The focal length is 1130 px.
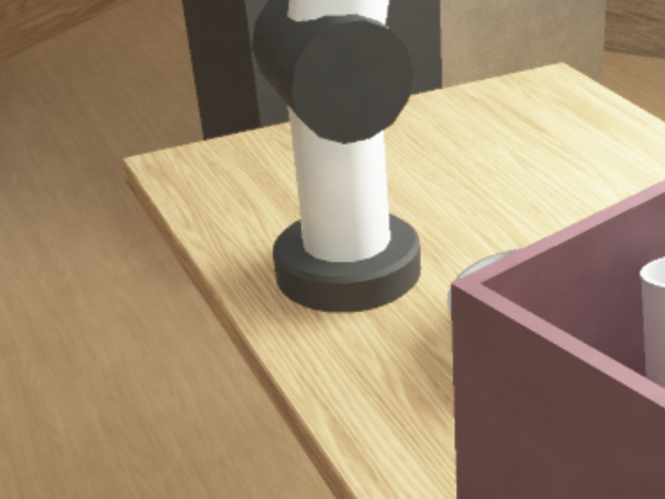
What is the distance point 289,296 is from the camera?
934mm

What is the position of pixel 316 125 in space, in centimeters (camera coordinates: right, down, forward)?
(-1.0, -9.0, 83.6)

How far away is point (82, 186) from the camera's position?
103.87 inches

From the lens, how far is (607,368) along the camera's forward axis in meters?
0.47

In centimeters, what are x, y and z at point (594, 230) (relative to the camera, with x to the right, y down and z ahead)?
(13.5, -1.0, 57.1)

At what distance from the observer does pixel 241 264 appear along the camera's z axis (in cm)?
99.8

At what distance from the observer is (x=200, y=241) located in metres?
1.04

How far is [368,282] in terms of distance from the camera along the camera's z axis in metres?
0.90

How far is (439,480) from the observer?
73.6 centimetres

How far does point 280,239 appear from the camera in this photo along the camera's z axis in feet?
3.15

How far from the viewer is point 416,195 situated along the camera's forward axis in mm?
1087
